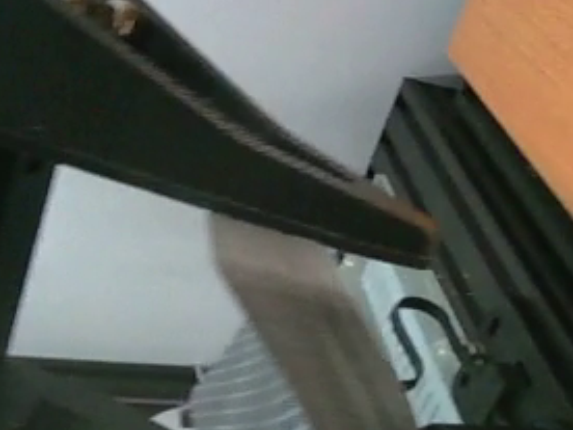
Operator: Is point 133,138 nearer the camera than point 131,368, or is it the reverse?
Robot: Point 133,138
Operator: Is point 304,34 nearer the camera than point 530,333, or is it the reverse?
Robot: Point 530,333
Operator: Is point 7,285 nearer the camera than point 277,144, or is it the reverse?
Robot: Point 277,144
